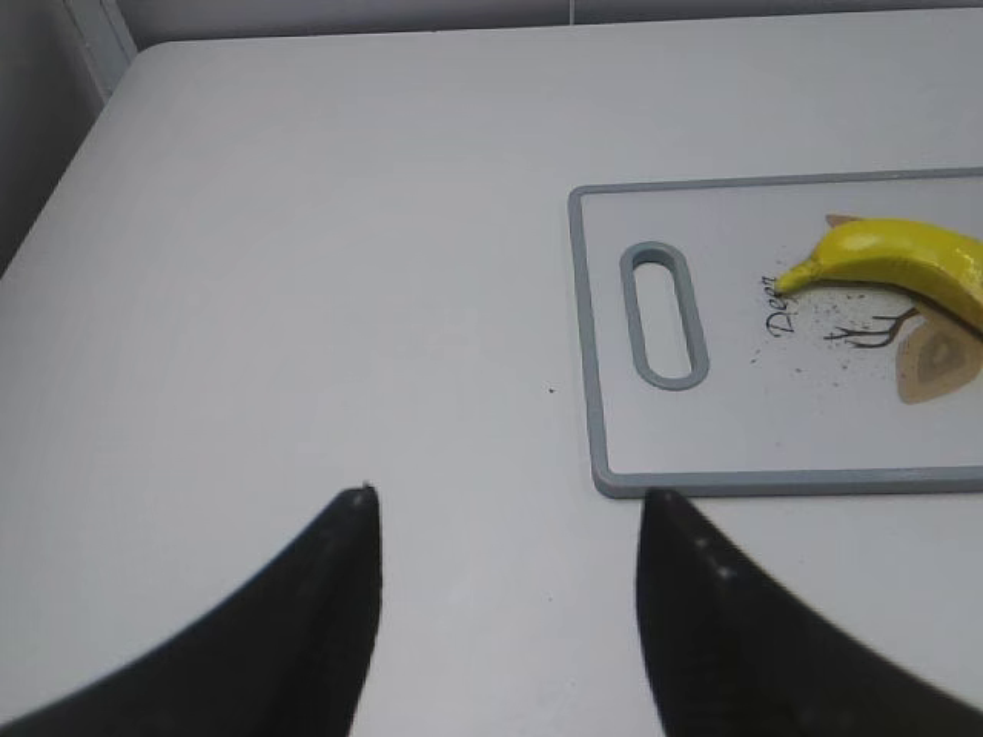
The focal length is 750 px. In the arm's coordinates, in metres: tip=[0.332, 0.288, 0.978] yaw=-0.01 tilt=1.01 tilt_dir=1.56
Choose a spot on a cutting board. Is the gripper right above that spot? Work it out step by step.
Cutting board: at (592, 386)
Where the gripper would land: below the image
Offset right in the image: about 0.047 m
Offset up in the image: about 0.182 m
Image right, in the arm's axes = (cos(yaw), sin(yaw)) = (cos(-0.01), sin(-0.01)) = (1.000, -0.010)
Image up, in the arm's axes = (-sin(yaw), cos(yaw)) = (0.010, 1.000)
Move = offset right * image right + offset up * image up = 0.047 * (1.000, -0.010) + 0.182 * (0.010, 1.000) = (0.049, 0.182) m
New position = tip + move = (0.332, 0.288) + (0.049, 0.182) = (0.381, 0.470) m
Distance to move = sqrt(0.049^2 + 0.182^2) = 0.188 m
Lined up (within 0.02 m)? 0.188 >= 0.02, so no
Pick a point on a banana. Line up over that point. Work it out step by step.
Banana: at (899, 261)
Where the gripper would land: below the image
Offset right in the image: about 0.216 m
Offset up in the image: about 0.243 m
Image right, in the arm's axes = (cos(yaw), sin(yaw)) = (cos(-0.01), sin(-0.01)) = (1.000, -0.010)
Image up, in the arm's axes = (-sin(yaw), cos(yaw)) = (0.010, 1.000)
Move = offset right * image right + offset up * image up = 0.216 * (1.000, -0.010) + 0.243 * (0.010, 1.000) = (0.218, 0.241) m
New position = tip + move = (0.332, 0.288) + (0.218, 0.241) = (0.550, 0.529) m
Distance to move = sqrt(0.218^2 + 0.241^2) = 0.325 m
Lined up already (within 0.02 m)? 0.325 >= 0.02, so no
